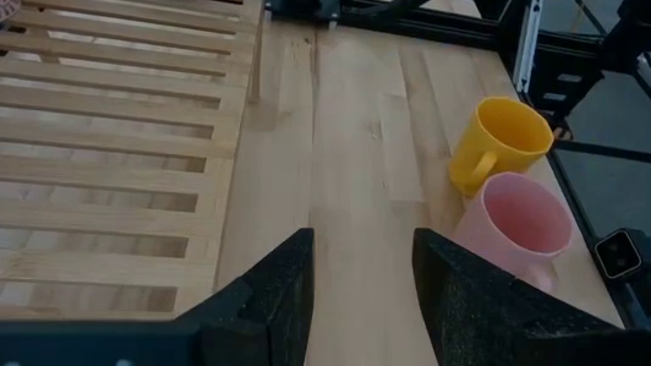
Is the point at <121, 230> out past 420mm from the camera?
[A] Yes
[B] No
B
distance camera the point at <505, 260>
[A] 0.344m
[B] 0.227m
A
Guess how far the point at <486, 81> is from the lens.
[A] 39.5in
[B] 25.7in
B
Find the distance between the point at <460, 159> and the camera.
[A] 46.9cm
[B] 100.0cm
A
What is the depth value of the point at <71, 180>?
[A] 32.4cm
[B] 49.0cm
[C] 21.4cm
C
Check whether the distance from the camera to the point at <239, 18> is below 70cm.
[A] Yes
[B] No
A
